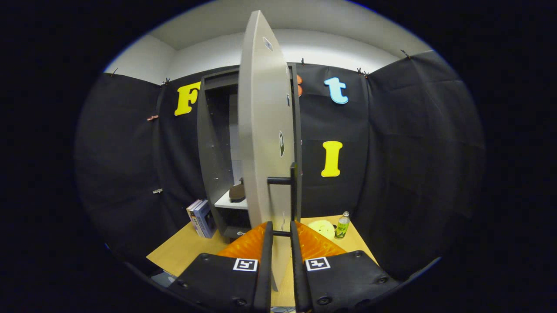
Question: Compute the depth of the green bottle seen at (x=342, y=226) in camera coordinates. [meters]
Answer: 0.558 m.

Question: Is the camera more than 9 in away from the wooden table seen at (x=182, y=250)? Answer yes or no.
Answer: Yes.

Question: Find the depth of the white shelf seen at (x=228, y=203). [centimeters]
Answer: 55.1 cm.

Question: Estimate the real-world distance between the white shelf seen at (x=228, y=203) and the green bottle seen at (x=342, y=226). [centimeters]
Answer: 52.5 cm.

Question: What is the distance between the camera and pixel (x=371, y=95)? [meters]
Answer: 0.836 m.

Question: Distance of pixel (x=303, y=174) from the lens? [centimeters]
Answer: 97.7 cm.

